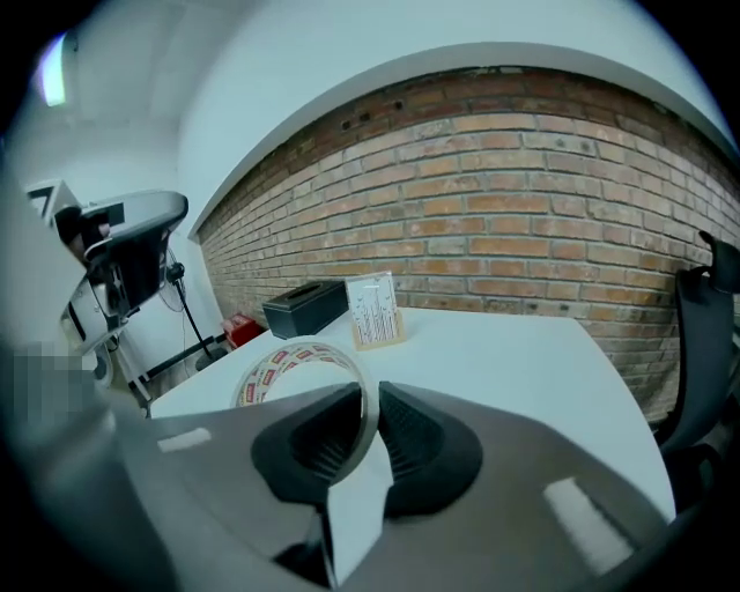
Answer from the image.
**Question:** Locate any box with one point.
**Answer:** x=304, y=308

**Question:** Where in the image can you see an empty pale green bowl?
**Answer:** empty pale green bowl not found

